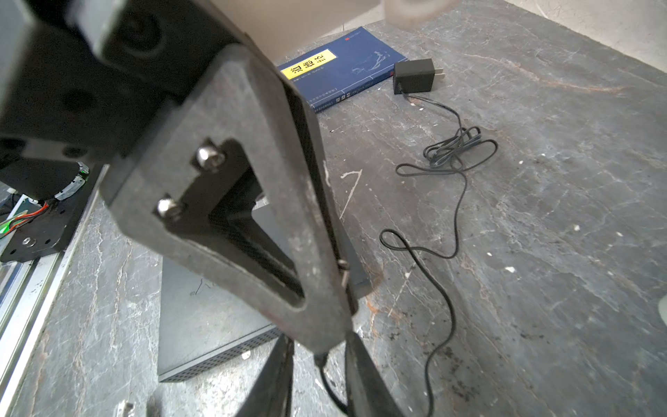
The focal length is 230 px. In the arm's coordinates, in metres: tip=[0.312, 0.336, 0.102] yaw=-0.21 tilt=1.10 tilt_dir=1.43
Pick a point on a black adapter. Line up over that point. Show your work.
Black adapter: pixel (413, 76)
Spot straight below the gripper: (316, 342)
Gap right in the picture ≈ 0.120 m
Gap up in the picture ≈ 0.296 m
Picture right, in the arm's axes = (cos(yaw), sin(yaw)) = (cos(-0.21), sin(-0.21)) = (0.978, -0.208)
Picture up, in the arm's axes = (-sin(yaw), cos(yaw)) = (0.208, 0.978)
Move = gap right × picture right + gap up × picture up = 0.120 × (0.978, -0.208) + 0.296 × (0.208, 0.978) = (0.179, 0.265) m
Target = tip + move = (0.312, 0.336) + (0.179, 0.265) = (0.491, 0.601) m
Distance to move = √(0.179² + 0.265²) = 0.320 m
Already lined up (within 0.02 m)? 0.320 ≥ 0.02, so no
